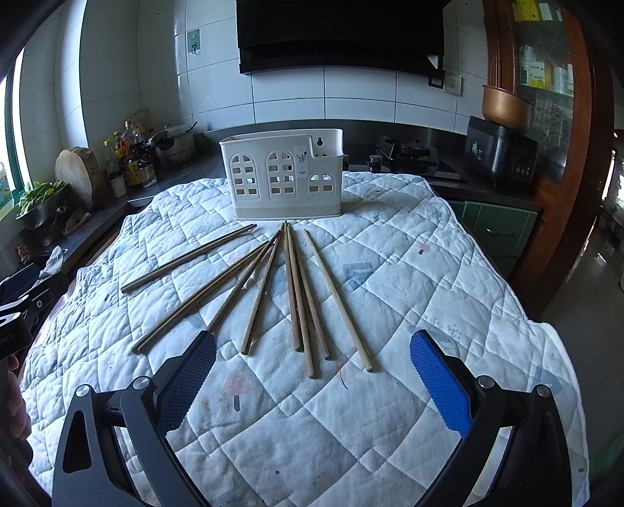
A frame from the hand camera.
Input: From the camera, how far is point (x=487, y=323) (cm)? Roughly is fine. Answer in JSON.
Output: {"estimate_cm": 21}
Input: Along the viewing direction, how far away is point (x=292, y=319) (cm)? Roughly is fine. Answer in JSON.
Output: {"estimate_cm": 24}
Input: Please report the distance between the lens and point (x=234, y=129). In cm, please. Roughly is fine. Answer in JSON.
Output: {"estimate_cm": 97}
